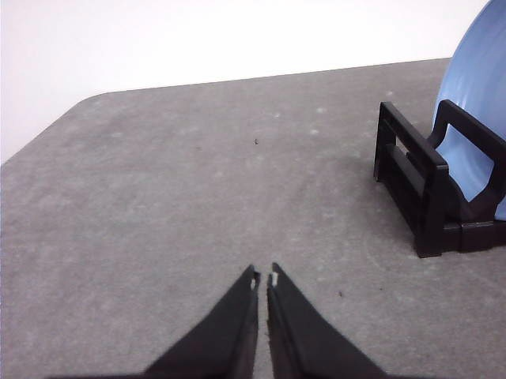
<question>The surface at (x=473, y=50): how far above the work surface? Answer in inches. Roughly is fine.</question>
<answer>It's 4 in up.</answer>
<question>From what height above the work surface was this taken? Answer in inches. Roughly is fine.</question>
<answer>It's 8 in up.</answer>
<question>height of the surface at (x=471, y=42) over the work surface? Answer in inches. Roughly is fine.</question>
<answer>It's 4 in up.</answer>
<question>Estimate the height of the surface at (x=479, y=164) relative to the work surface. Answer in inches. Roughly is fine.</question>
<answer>It's 1 in up.</answer>
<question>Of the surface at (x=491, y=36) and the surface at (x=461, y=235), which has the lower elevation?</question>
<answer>It's the surface at (x=461, y=235).</answer>
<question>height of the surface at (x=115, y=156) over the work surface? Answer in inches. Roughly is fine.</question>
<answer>It's 0 in up.</answer>
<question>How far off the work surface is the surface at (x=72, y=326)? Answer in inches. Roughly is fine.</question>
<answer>Its height is 0 in.</answer>
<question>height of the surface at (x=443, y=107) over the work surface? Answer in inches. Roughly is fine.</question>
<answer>Its height is 3 in.</answer>
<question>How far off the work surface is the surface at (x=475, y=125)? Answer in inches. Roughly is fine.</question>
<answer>It's 3 in up.</answer>
